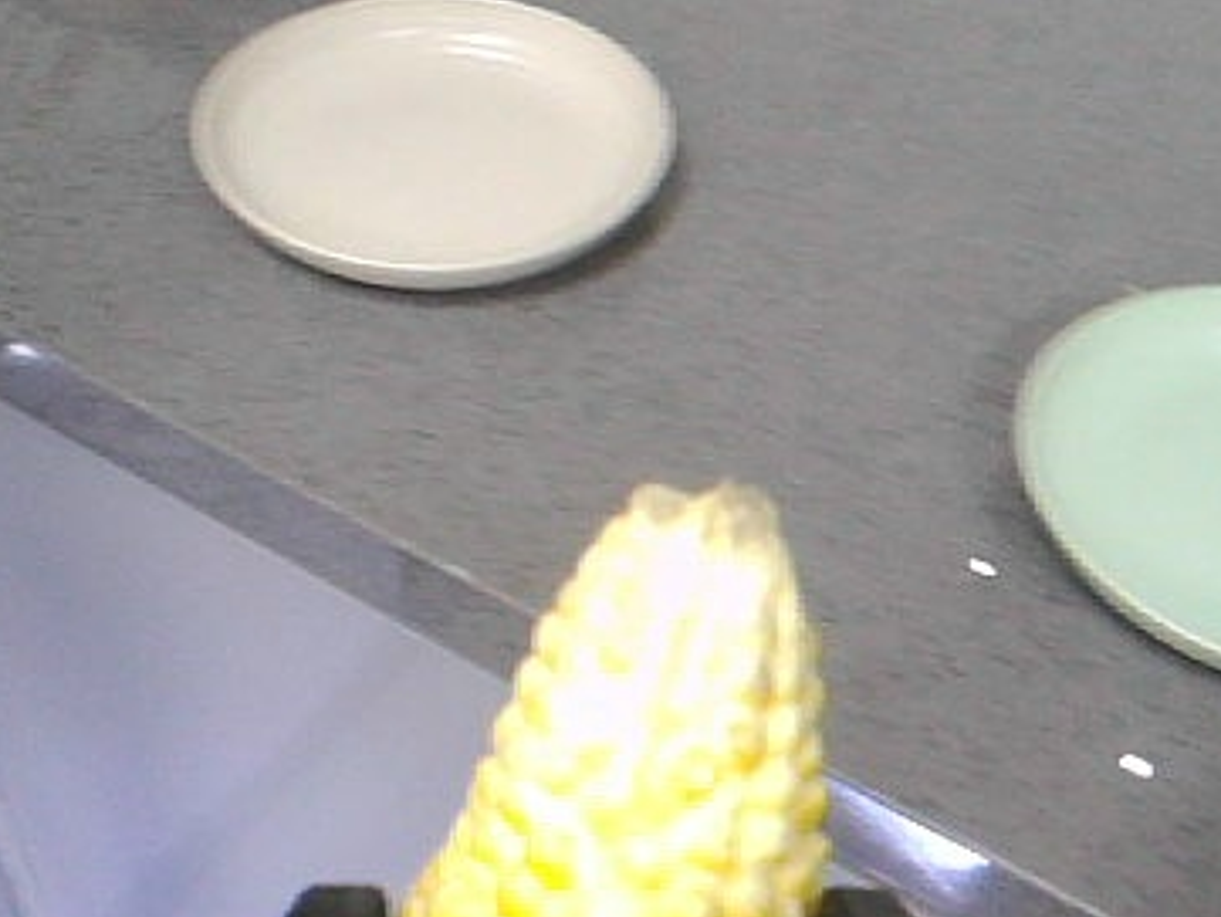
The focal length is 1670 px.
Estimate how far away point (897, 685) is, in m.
0.560
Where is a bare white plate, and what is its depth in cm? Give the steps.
Location: (421, 140)
Edges: (191, 142), (671, 142)
Apparent size = 671 - 191 = 480 px
Physical size ~ 20.1 cm
Depth = focal length * physical size / apparent size = 1670 * 20.1 / 480 = 69.9 cm
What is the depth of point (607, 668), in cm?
11.0
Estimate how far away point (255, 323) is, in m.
0.664
